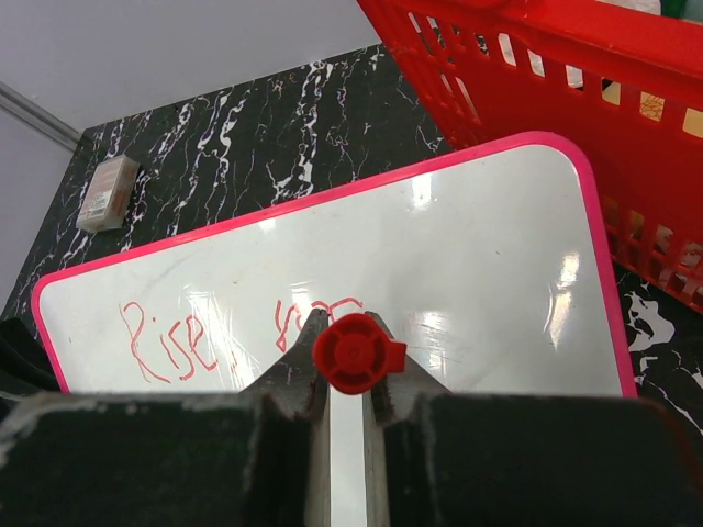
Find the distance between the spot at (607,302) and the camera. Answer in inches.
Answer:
7.4 in
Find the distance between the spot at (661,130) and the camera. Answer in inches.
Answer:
6.2 in
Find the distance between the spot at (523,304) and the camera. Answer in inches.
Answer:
7.8 in
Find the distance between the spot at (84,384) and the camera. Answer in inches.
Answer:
11.5 in
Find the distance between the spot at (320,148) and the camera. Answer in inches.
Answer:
19.8 in
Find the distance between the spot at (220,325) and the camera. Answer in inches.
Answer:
9.9 in
